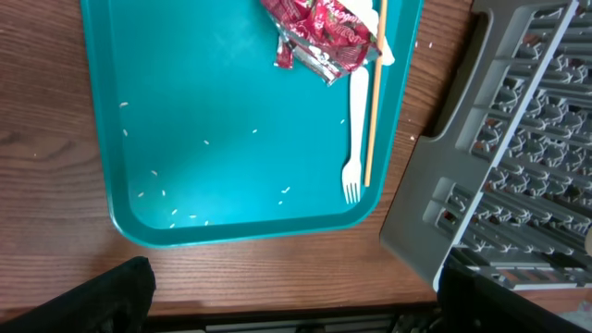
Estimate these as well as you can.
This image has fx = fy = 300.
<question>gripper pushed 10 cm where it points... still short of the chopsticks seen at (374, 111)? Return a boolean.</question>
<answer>True</answer>
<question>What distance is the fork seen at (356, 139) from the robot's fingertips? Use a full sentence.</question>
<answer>The fork seen at (356, 139) lies roughly 27 cm from the fingertips.</answer>
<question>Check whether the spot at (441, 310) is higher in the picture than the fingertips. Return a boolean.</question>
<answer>False.</answer>
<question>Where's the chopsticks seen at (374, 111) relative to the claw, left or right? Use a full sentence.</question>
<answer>With respect to the fingers, the chopsticks seen at (374, 111) are located on the right.</answer>
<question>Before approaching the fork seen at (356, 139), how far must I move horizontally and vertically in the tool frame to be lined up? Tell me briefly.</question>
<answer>It's 7 cm to the right and 5 cm down.</answer>
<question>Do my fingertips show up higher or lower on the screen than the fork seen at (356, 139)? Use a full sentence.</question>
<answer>In the picture, the fingertips appear lower than the fork seen at (356, 139).</answer>
